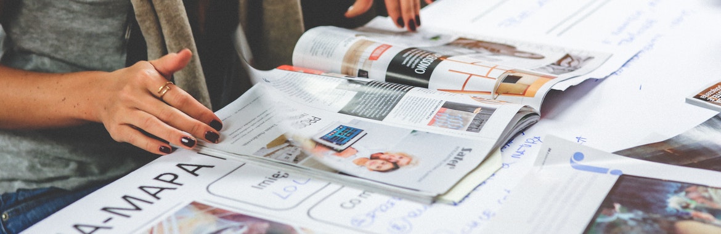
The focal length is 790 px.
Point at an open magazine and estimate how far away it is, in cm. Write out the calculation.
Position in the image: (397, 107)
Edge pixels: (203, 145), (607, 55)
Apparent size = sqrt((607 - 203)^2 + (145 - 55)^2) = 414 px
True size ≈ 43.0 cm
Depth = focal length * true size / apparent size = 790 * 43.0 / 414 = 82.1 cm
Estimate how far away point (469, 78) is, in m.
0.864
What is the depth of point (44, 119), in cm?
88.4
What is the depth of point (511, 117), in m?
0.770
